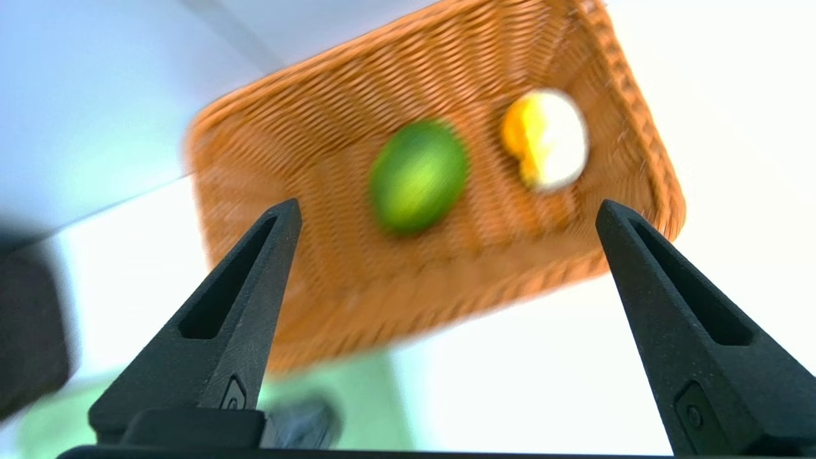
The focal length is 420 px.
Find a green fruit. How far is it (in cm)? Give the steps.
Position in the image: (421, 164)
Opposite edges: (384, 228), (451, 127)
Size in the image = √((451 - 384)² + (228 - 127)²) = 121 px
Real size ≈ 8.3 cm
Distance from the camera = focal length · real size / size in the image = 420 · 8.3 / 121 = 28.8 cm
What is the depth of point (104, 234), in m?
0.418
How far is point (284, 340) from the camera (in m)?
0.273
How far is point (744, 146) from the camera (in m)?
0.300
